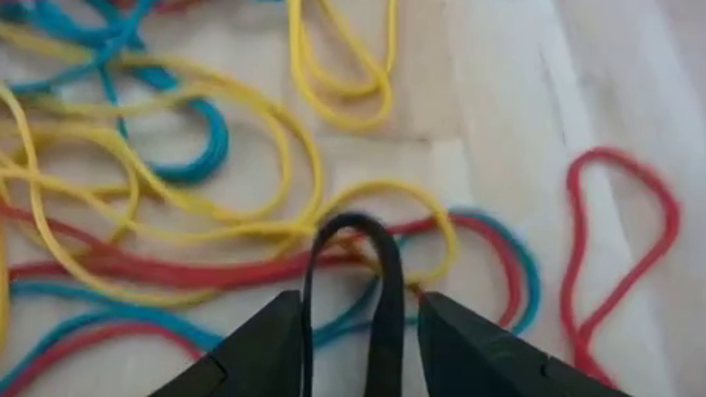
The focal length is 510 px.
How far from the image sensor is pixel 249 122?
13.6cm

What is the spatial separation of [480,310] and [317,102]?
7.1cm

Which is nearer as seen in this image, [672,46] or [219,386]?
[219,386]

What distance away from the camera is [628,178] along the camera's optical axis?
0.526 ft

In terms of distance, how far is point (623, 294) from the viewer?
0.473 ft

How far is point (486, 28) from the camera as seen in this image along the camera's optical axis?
6.70 inches

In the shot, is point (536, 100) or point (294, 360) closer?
point (294, 360)

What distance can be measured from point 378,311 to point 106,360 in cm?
6.2

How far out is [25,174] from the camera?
111mm

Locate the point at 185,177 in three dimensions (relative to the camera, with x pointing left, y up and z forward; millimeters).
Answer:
(42, 5, 124)

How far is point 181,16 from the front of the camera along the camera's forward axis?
5.68 inches

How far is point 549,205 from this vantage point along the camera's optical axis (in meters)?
0.150

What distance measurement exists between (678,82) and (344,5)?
11.7 cm

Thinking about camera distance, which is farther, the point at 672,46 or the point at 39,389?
the point at 672,46

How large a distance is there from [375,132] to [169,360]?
0.265 ft

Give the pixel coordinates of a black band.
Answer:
(350, 349)

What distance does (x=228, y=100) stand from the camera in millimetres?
137

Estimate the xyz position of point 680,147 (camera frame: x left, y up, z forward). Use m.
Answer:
(-0.105, 0.016, 0.170)
